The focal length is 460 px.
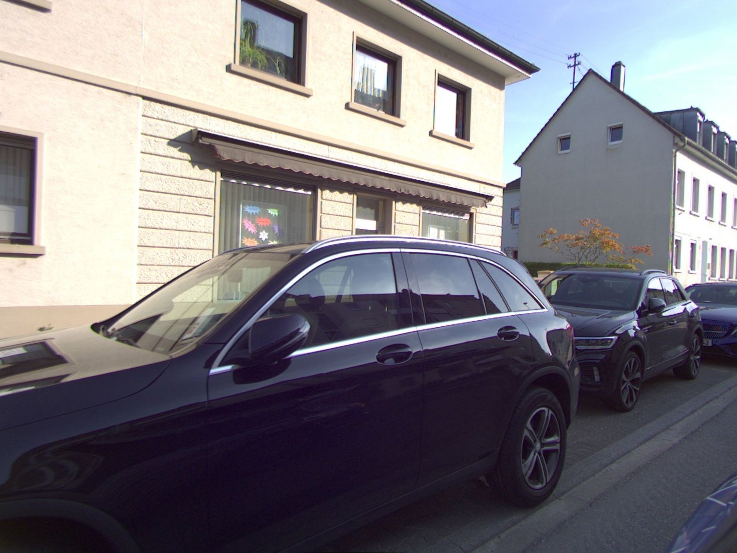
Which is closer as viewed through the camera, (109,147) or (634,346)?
(634,346)

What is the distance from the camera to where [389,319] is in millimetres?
3904

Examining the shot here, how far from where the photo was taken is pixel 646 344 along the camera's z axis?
17.9ft

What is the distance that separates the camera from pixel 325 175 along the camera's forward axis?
28.6ft

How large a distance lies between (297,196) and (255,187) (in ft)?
3.06

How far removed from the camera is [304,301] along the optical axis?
3.35m

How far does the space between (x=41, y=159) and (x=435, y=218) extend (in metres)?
8.73

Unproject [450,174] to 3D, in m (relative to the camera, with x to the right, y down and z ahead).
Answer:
(2.06, -2.48, 11.56)

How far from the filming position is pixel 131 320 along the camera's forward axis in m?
2.35

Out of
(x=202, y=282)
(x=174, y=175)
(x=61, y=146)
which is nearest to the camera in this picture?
(x=202, y=282)

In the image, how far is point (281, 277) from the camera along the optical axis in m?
2.02

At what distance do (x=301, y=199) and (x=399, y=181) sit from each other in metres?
2.19

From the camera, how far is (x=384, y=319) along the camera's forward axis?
12.8 feet

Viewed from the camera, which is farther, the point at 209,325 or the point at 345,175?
the point at 345,175

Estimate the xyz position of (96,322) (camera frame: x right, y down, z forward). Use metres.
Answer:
(-1.62, 0.26, 2.66)

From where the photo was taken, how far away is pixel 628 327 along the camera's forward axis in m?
5.06

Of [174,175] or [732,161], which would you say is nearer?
[174,175]

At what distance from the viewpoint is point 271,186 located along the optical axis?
8.41 metres

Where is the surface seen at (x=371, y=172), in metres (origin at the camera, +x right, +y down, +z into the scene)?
(0.07, -2.09, 9.54)

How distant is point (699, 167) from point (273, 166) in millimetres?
25641

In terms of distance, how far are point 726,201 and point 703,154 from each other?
616cm

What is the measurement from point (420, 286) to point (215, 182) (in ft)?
19.9

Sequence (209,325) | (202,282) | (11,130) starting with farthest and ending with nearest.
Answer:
1. (11,130)
2. (209,325)
3. (202,282)
